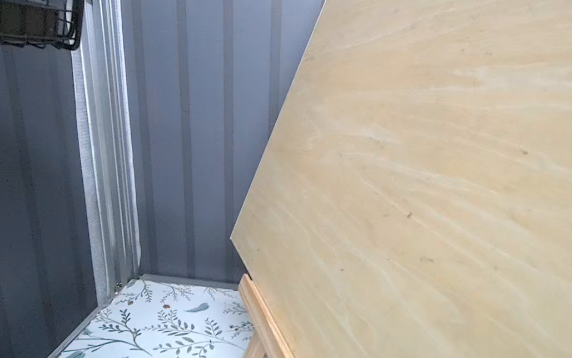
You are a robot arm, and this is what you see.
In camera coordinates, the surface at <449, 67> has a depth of 205 millimetres.
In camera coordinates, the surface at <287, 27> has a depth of 428 millimetres.
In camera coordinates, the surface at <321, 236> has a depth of 259 millimetres.
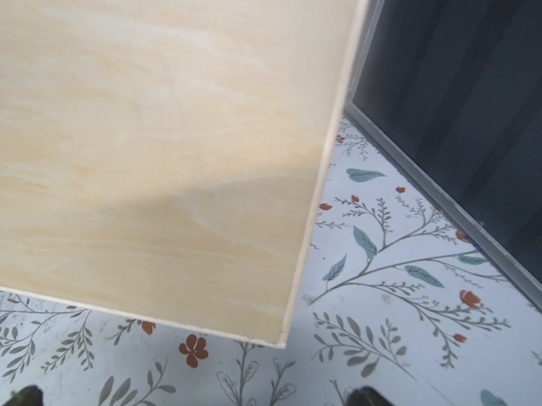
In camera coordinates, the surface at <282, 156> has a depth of 107 millimetres.
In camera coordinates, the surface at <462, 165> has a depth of 346 millimetres.
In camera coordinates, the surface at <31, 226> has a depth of 111 millimetres.
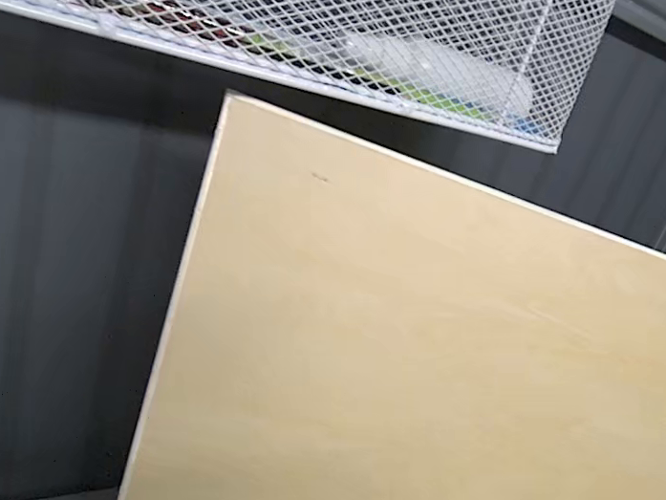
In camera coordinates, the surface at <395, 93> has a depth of 345 millimetres.
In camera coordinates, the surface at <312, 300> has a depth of 343 millimetres.
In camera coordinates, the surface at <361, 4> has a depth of 337 millimetres.
